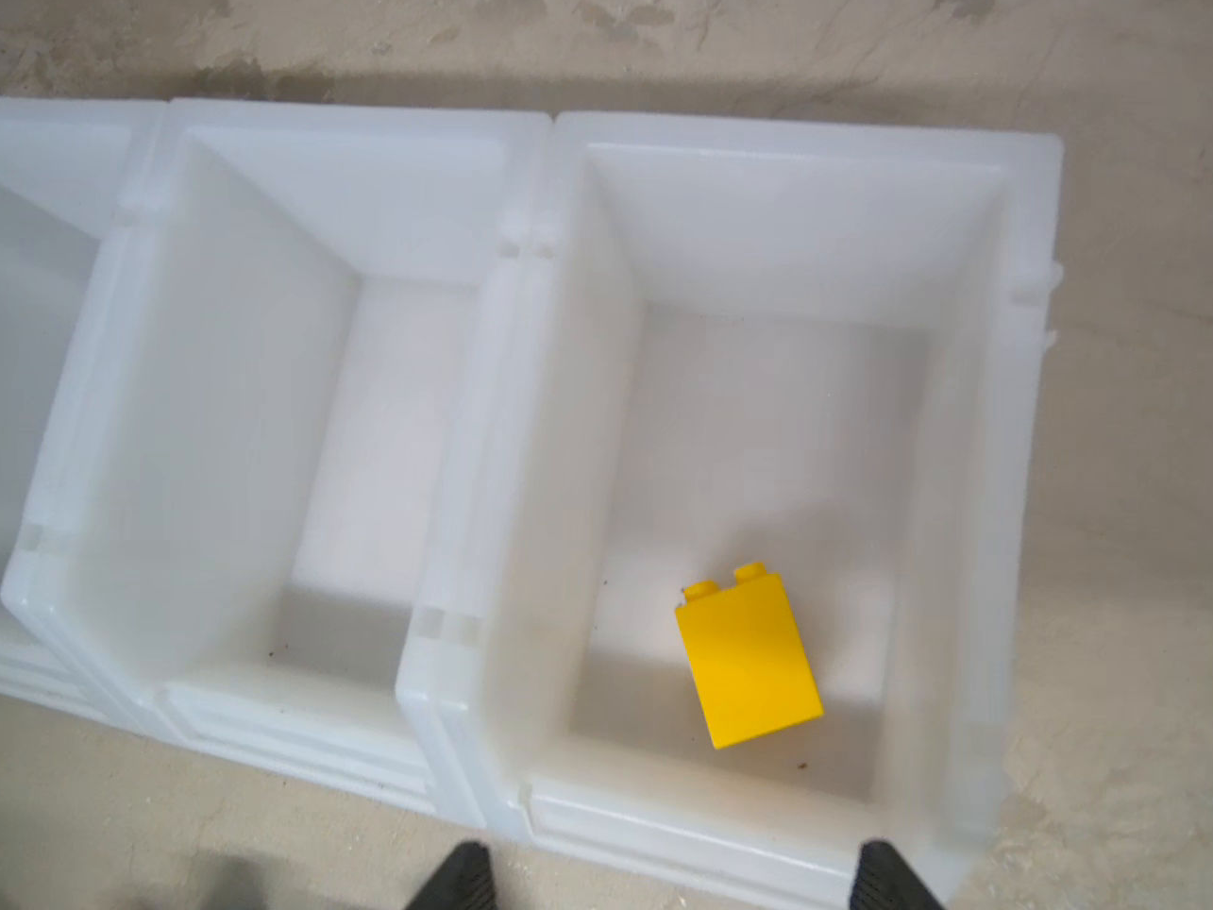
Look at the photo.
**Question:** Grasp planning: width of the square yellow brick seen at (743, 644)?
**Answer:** 32 mm

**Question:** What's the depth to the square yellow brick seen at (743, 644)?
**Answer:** 182 mm

